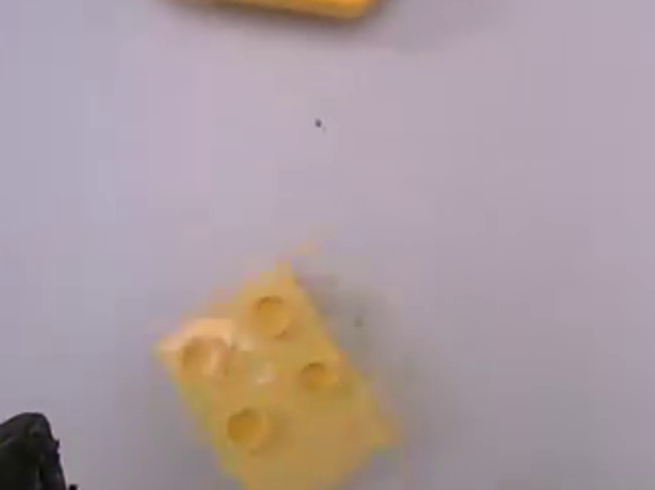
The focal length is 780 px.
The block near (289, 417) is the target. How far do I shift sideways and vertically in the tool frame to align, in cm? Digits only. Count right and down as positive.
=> -3.1, 4.2
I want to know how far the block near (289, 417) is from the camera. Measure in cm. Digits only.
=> 15.9
